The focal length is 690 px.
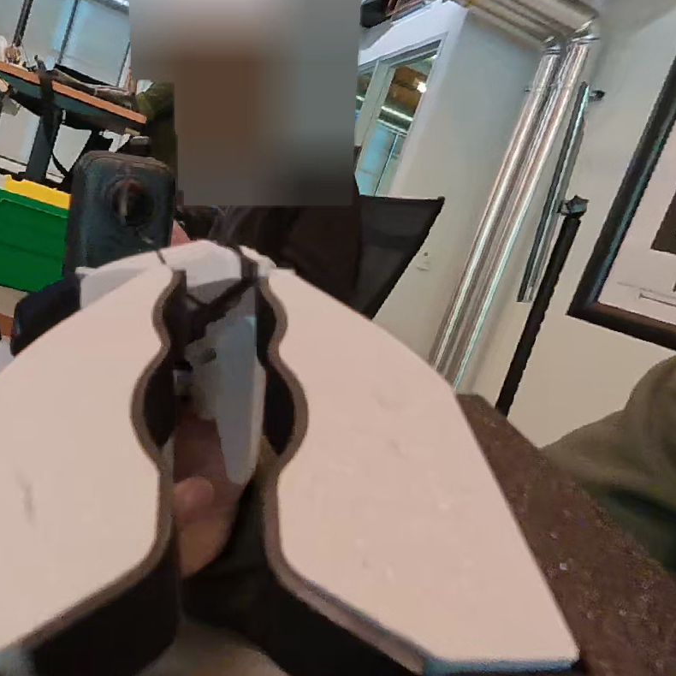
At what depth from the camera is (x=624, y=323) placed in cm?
77.9

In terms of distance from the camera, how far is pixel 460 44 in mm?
4254

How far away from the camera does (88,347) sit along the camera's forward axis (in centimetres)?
9.7

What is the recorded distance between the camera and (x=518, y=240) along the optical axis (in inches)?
163.15

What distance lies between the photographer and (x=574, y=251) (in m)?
3.742

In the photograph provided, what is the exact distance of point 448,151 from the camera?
14.348 feet

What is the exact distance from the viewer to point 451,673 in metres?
0.065
